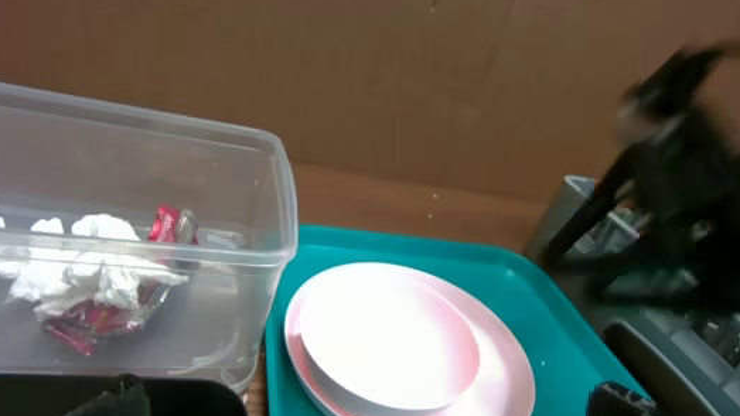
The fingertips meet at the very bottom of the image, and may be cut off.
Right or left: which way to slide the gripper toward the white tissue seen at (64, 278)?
Left.
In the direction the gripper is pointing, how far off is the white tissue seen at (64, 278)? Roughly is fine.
116mm.
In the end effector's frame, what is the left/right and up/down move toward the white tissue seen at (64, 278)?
Left: 145mm, down: 41mm.
